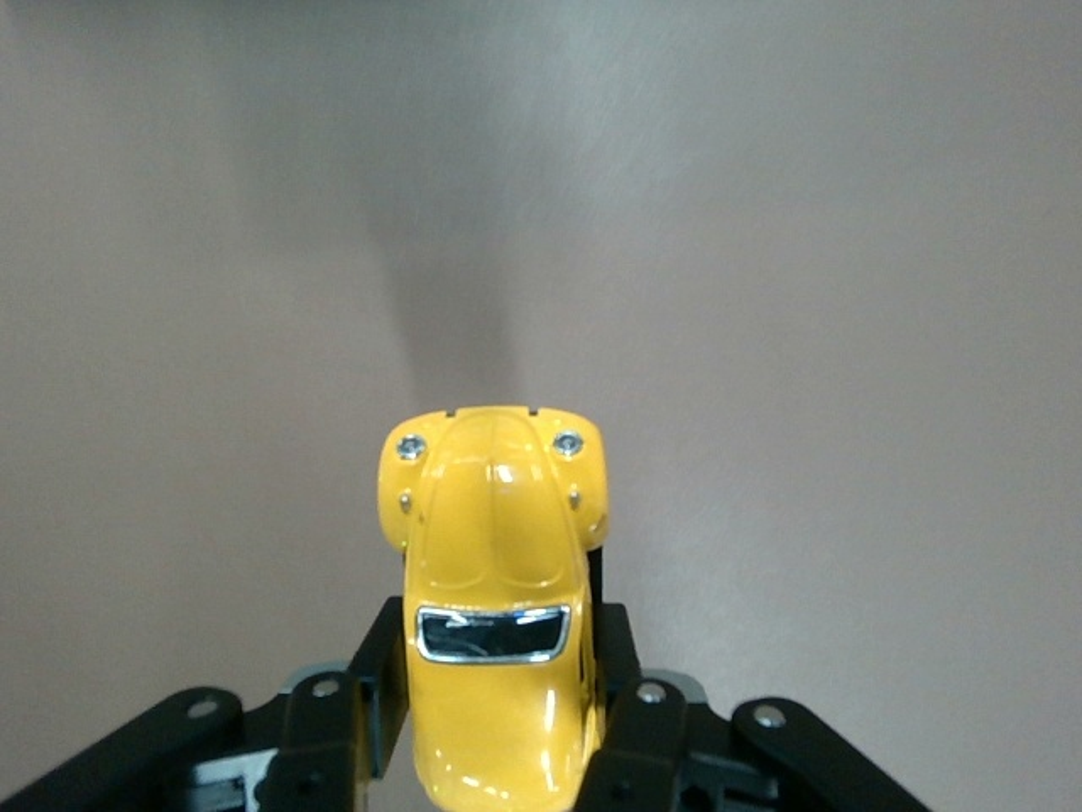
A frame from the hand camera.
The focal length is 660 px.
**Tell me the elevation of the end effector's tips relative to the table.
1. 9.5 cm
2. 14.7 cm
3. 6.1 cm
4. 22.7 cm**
2.

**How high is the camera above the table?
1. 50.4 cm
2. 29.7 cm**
2.

